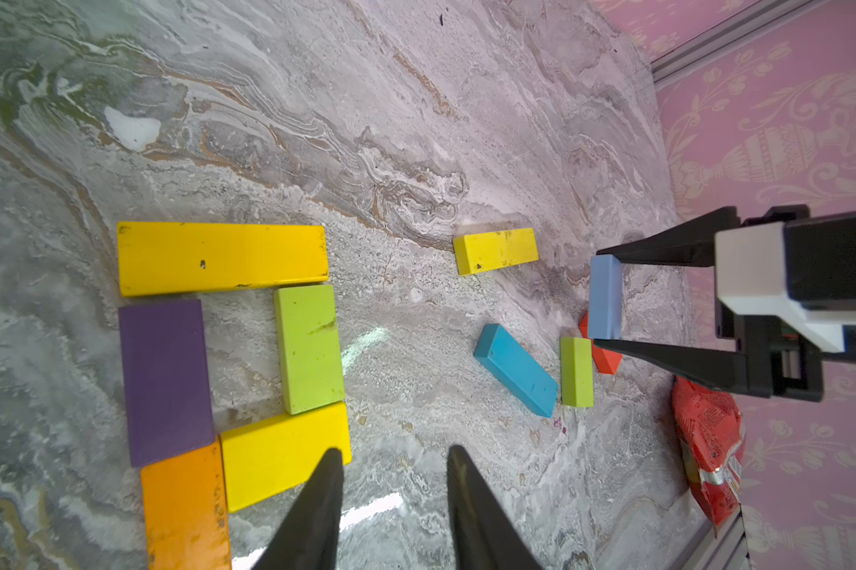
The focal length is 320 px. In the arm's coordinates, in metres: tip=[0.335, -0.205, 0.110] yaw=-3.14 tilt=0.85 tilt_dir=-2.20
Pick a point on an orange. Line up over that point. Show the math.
Orange: at (185, 508)
Where the gripper would land: (305, 412)
Error right in the picture ≈ -0.049 m
Error up in the picture ≈ -0.030 m
Picture right, in the arm's axes = (cos(yaw), sin(yaw)) = (cos(-3.14), sin(-3.14)) = (-1.000, -0.002)
Picture up, in the arm's axes = (-sin(yaw), cos(yaw)) = (0.002, -1.000)
Move = error right × picture right + error up × picture up = -0.049 × (-1.000, -0.002) + (-0.030) × (0.002, -1.000) = (0.049, 0.030) m
Goal = tip + move = (0.335, -0.205) + (0.049, 0.030) = (0.384, -0.175) m
Distance to move = √(0.049² + 0.030²) = 0.057 m
Lined up before the move (within 0.02 m)? 0.057 ≥ 0.02, so no
